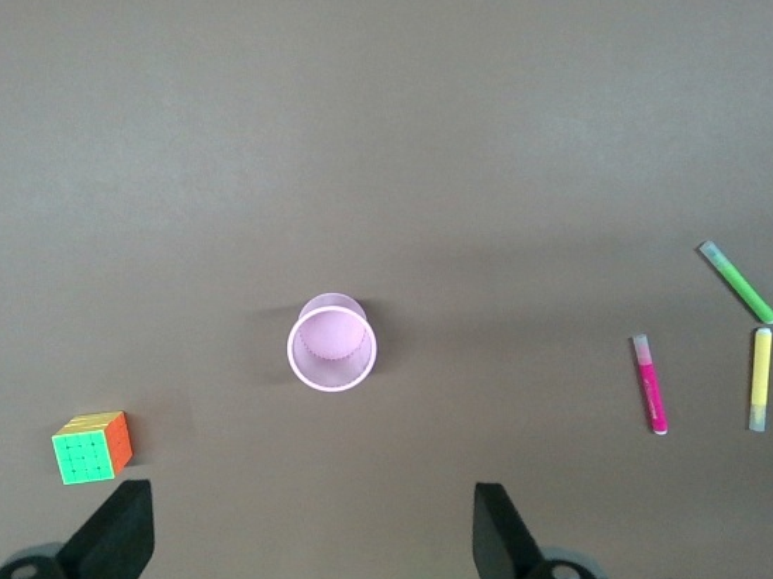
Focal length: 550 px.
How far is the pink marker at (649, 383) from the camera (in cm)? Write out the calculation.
Real span ≈ 13.4 cm
Edge pixels: (639, 334), (661, 435)
Apparent span = √((661 − 639)² + (435 − 334)²) = 103 px
Depth = focal length × real span / apparent span = 550 × 13.4 / 103 = 71.6 cm
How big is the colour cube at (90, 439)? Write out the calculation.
Real span ≈ 8.1 cm
Edge pixels: (86, 414), (98, 479)
Apparent span = √((98 − 86)² + (479 − 414)²) = 66 px
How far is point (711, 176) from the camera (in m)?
0.626
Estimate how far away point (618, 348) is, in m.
0.664
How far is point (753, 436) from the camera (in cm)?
69.1
